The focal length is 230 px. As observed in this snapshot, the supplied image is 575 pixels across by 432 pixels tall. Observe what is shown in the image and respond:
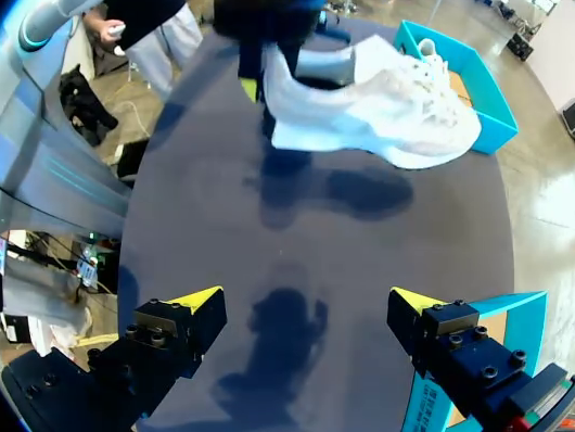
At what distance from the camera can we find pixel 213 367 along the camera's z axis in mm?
352

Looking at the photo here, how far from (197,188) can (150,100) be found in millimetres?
1649

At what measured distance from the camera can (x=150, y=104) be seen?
1.443 meters

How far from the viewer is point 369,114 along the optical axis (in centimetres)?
19.8

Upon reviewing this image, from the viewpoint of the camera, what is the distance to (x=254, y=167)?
0.452 metres

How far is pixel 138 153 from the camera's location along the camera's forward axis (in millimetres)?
916

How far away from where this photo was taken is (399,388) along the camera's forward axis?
32.7 centimetres

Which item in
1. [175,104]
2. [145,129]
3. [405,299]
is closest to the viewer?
[405,299]

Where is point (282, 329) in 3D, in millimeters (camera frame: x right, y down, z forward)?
(-12, 202, 373)

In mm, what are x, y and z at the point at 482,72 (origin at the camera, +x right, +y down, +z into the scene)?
(605, -457, 410)

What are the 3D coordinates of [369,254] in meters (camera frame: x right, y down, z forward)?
(0.152, 0.073, 0.403)

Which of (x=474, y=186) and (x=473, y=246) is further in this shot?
(x=474, y=186)

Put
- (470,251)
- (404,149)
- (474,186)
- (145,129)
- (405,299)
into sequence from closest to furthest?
(405,299)
(404,149)
(470,251)
(474,186)
(145,129)

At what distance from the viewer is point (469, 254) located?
0.393 meters

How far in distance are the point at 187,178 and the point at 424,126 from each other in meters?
0.439

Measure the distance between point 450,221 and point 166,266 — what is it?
608 millimetres

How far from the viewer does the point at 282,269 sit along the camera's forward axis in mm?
401

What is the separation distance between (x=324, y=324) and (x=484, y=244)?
1.390ft

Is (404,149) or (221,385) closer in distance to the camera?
(404,149)

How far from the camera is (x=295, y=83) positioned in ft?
0.660

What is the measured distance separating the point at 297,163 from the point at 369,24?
722 mm

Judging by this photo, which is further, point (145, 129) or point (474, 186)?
point (145, 129)

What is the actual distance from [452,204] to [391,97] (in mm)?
379
